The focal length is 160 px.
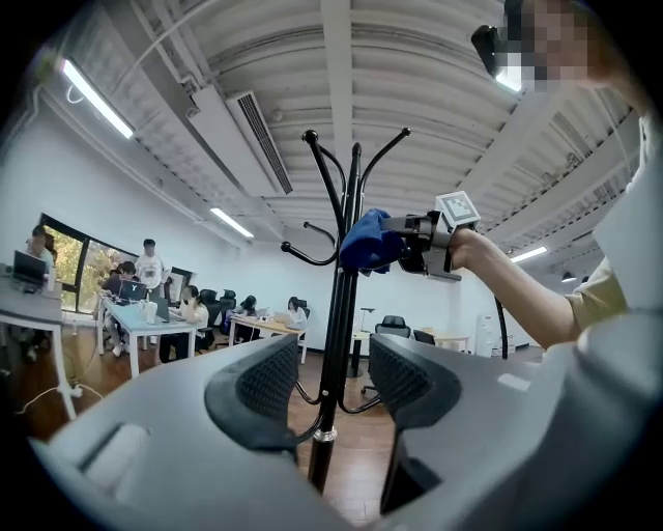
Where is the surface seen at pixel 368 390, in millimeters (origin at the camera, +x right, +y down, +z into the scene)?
(497, 1792, 1791)

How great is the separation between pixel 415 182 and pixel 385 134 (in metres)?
0.849

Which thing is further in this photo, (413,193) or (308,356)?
(308,356)

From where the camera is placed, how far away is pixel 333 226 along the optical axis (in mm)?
3581

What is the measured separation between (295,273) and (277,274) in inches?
18.58

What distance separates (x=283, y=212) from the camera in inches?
124.39

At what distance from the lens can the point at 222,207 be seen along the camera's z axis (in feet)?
10.302

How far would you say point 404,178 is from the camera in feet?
6.189

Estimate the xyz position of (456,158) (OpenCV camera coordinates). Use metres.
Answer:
(1.452, -1.215, 1.353)

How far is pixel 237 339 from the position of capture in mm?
2364

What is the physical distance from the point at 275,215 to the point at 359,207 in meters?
3.384

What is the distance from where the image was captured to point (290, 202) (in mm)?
2809

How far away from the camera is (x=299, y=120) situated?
1.288 m

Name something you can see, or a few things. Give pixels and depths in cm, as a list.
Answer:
- pole [338, 341]: 27.4 cm

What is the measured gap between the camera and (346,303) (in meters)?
0.293

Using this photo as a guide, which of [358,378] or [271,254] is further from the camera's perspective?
[271,254]

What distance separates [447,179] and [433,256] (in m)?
2.290

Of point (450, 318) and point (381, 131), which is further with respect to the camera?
point (450, 318)
